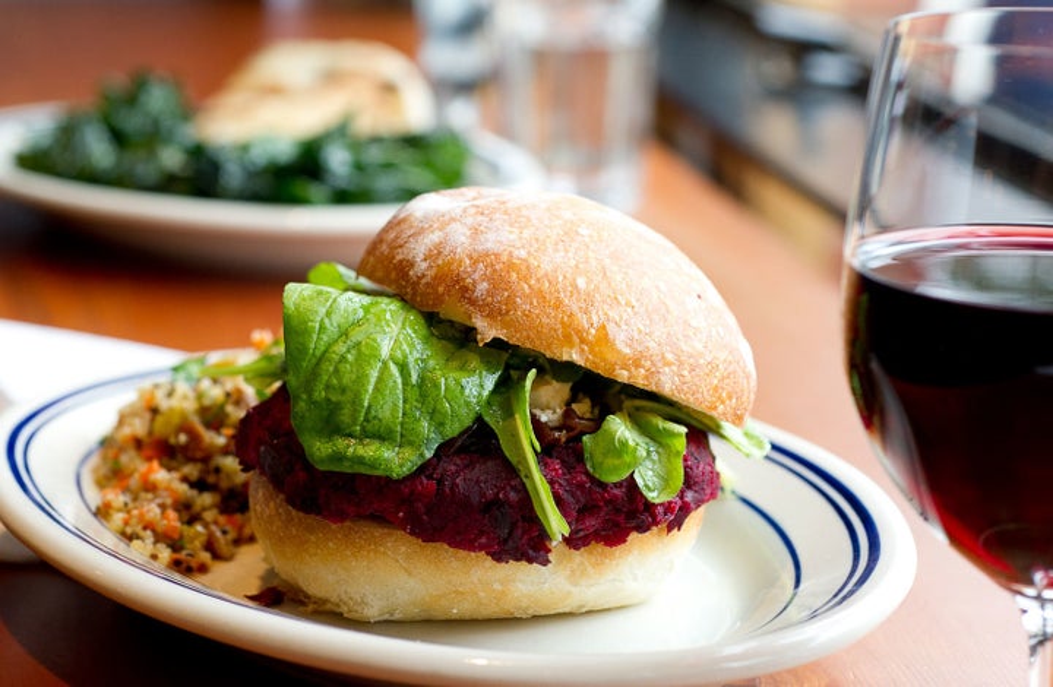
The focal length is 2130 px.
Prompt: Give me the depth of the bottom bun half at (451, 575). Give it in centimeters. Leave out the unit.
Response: 46.7

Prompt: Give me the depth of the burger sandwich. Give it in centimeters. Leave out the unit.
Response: 46.9

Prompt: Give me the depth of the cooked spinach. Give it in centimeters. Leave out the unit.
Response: 82.5

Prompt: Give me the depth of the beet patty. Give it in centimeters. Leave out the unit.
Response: 46.3

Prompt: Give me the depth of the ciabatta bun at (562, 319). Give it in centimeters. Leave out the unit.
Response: 46.9

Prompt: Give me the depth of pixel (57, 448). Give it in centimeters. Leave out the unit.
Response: 53.1

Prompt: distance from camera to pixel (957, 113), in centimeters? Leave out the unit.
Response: 39.6

